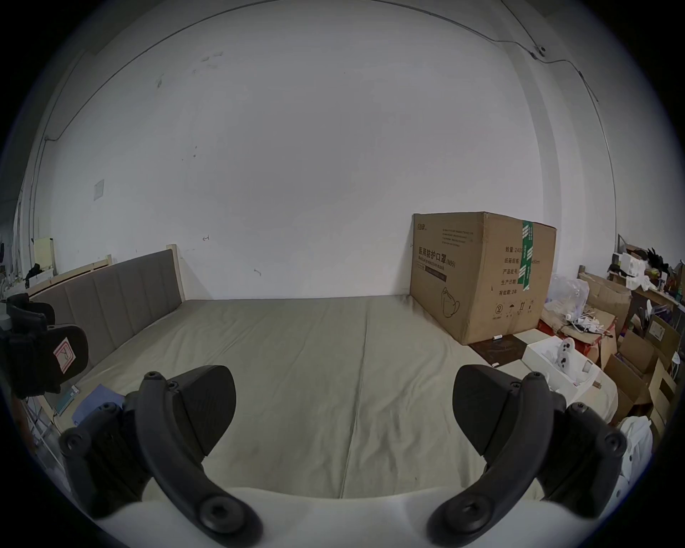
Relative to the camera, the surface at [491, 336] sits at a depth of 65.6 centimetres.
Relative to the camera, the surface at [273, 213] sits at a depth of 105.5 centimetres.
Relative to the camera, the surface at [371, 399] sits at a depth of 44.8 centimetres.
